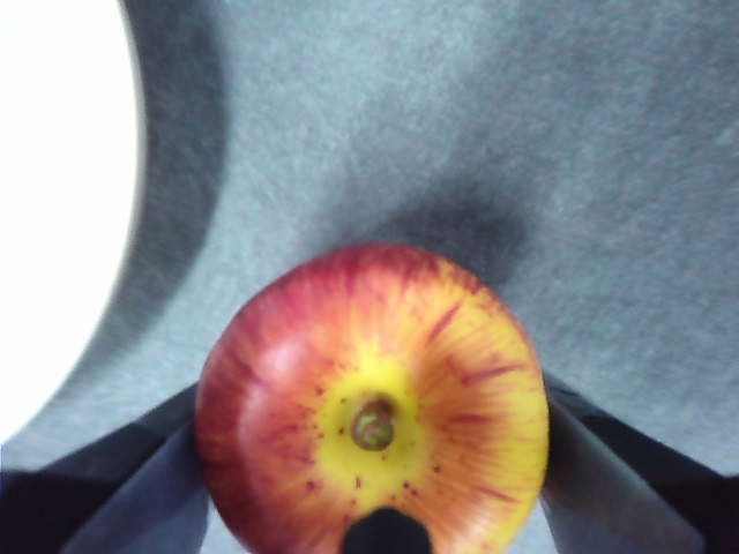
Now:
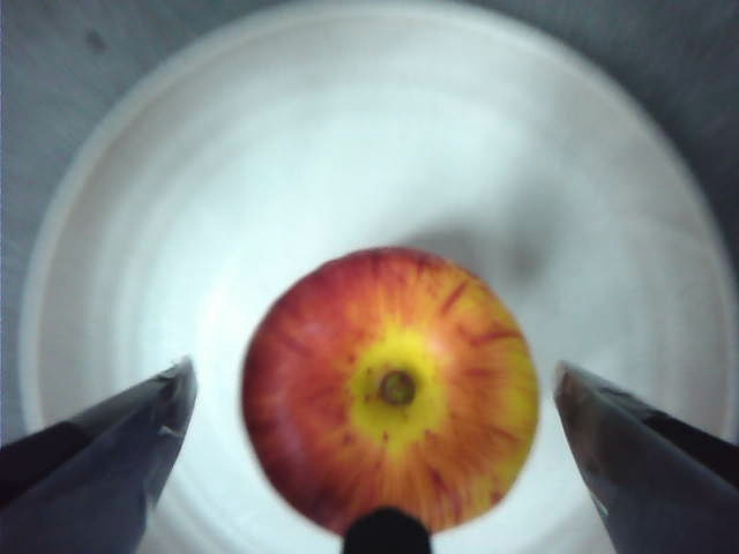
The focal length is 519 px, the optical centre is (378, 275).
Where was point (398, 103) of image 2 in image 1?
out of view
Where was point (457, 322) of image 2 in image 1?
moved
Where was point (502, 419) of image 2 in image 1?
moved
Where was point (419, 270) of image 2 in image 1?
moved
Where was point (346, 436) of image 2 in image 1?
moved
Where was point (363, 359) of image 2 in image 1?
moved
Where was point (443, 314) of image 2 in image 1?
moved
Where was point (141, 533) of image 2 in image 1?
on the gripper
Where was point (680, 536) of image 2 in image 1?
on the gripper
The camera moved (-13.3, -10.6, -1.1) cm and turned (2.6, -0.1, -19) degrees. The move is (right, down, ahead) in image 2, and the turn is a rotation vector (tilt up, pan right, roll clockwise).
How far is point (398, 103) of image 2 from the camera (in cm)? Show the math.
In image 1: out of view, so can't triangulate
Depth by eye ≈ 15.3 cm
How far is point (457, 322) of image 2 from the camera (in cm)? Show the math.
In image 1: it moved, so can't triangulate
Depth by eye ≈ 10.3 cm
